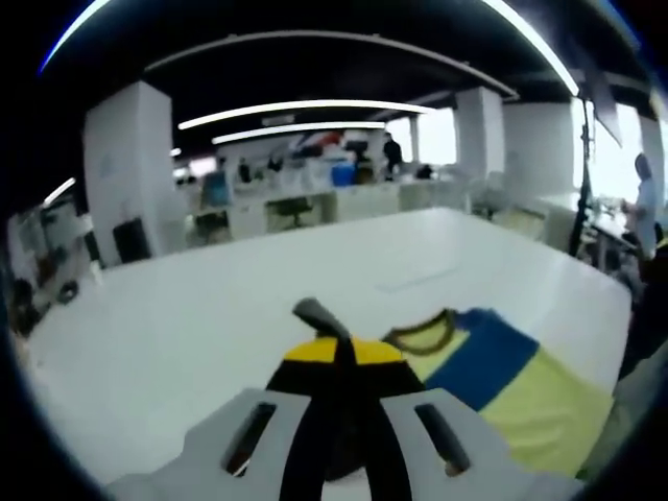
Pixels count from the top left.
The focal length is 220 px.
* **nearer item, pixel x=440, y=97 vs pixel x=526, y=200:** pixel x=526, y=200
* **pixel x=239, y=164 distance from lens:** 5.15 meters
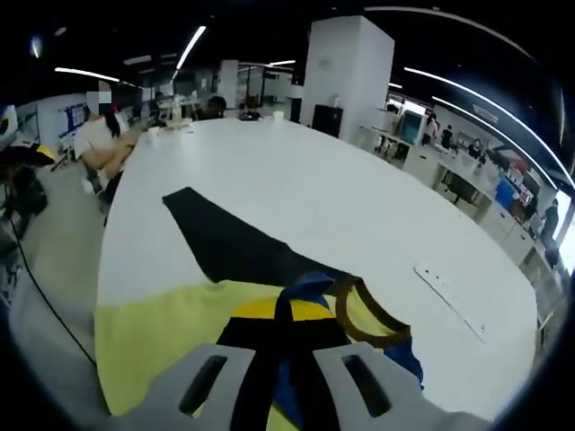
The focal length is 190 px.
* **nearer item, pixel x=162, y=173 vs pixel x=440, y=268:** pixel x=440, y=268
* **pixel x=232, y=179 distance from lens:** 0.54 meters
